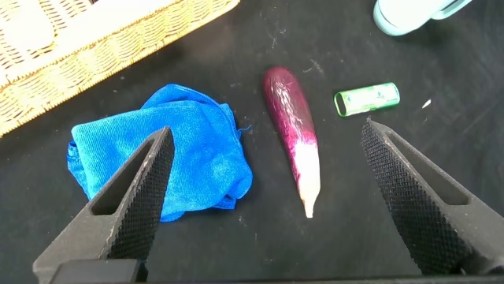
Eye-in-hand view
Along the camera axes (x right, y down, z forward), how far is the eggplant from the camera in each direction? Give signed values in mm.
(50, -12, 275)

